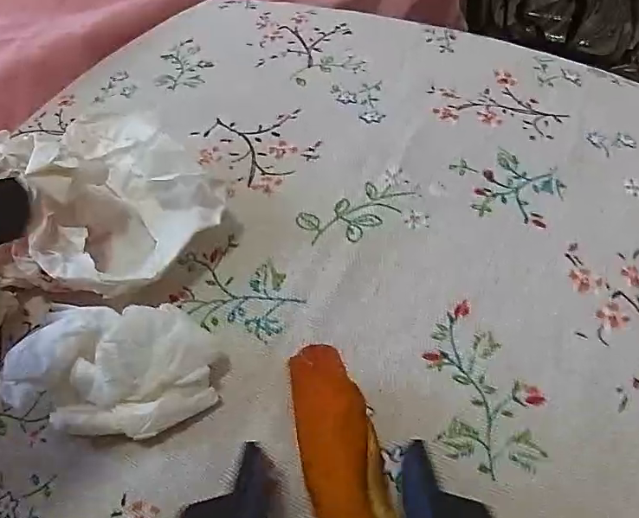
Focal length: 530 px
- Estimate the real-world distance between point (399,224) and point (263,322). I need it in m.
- I'd say 0.055 m.
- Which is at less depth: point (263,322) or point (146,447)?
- point (146,447)
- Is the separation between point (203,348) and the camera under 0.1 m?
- Nope.
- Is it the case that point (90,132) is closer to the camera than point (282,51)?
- Yep.
